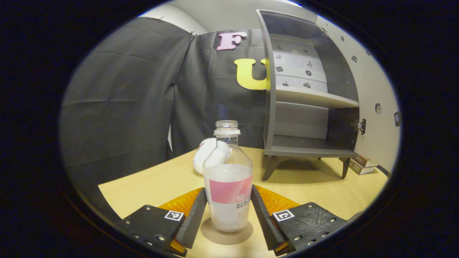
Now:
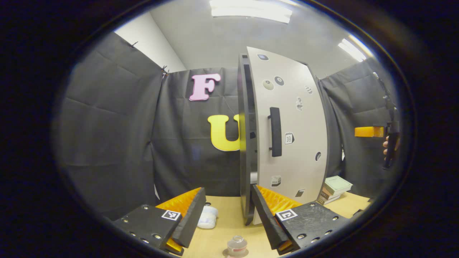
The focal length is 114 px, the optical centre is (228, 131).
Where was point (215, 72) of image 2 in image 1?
[241, 31]
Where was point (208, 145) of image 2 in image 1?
[233, 83]
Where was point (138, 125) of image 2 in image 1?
[165, 69]
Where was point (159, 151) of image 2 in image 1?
[182, 92]
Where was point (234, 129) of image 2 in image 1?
[261, 70]
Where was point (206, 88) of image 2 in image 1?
[232, 41]
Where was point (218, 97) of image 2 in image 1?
[245, 47]
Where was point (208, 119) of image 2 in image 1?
[235, 61]
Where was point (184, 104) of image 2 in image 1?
[211, 53]
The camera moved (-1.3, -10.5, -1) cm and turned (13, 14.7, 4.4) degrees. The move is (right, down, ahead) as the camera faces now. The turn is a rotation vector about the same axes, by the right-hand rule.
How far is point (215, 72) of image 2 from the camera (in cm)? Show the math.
In image 1: (241, 31)
Lens distortion: too large to triangulate
Depth ≈ 33.4 cm
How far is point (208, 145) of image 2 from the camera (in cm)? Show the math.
In image 1: (233, 83)
Lens distortion: too large to triangulate
Depth ≈ 27.7 cm
